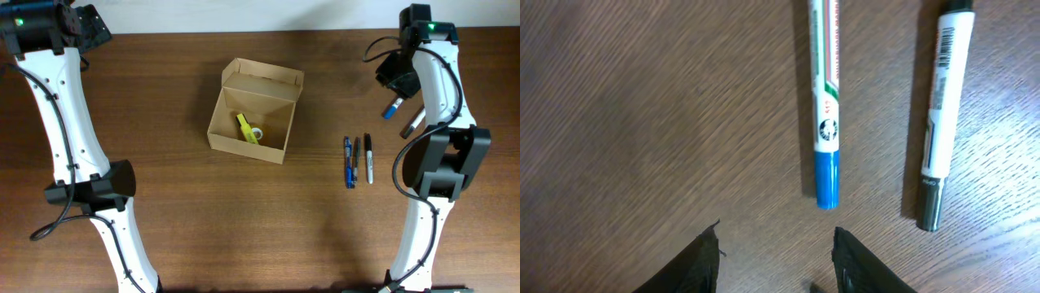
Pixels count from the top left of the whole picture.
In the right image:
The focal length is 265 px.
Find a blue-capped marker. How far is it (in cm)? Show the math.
Position in the image: (824, 97)
Endpoints: (813, 104), (838, 104)
Span in the image = 838 − 813 = 25 px
Physical span ≈ 1.4 cm
Depth = focal length × physical span / span in the image = 265 × 1.4 / 25 = 14.8 cm
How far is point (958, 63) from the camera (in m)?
0.145
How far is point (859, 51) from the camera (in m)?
0.161
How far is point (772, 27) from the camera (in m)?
0.160
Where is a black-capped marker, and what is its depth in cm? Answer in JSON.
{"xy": [943, 107], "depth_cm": 15.2}
